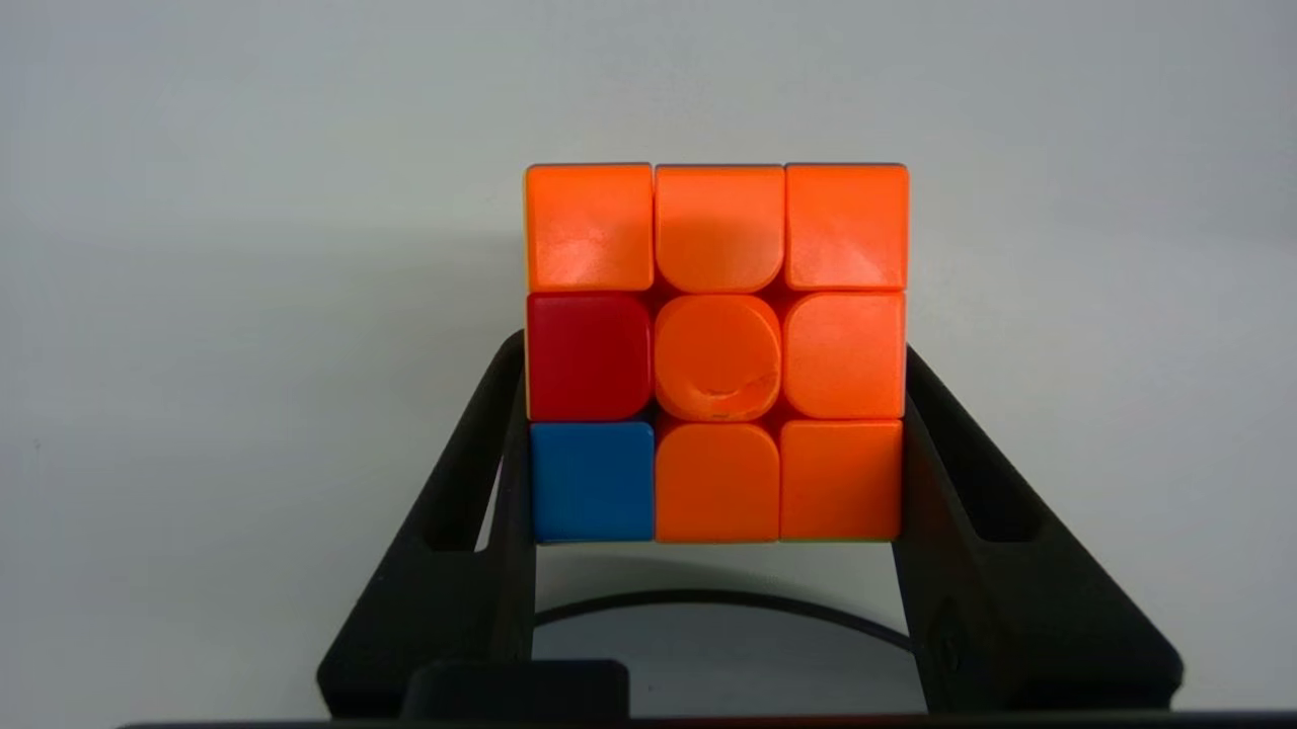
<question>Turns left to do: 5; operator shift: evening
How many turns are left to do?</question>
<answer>5 turns</answer>
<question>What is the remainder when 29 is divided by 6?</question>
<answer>The remainder is 5, because 6 times 4 is 24.</answer>
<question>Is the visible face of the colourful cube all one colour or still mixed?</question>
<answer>It is still mixed, with one red and one blue piece among the orange ones.</answer>
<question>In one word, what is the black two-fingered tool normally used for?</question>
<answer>Gripping</answer>
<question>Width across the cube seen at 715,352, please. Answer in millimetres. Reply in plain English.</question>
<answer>A gripper closing on the cube seen at 715,352 needs an opening of about 20 mm.</answer>
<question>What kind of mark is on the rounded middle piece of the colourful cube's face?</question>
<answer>It has a small curved scuff near its lower edge.</answer>
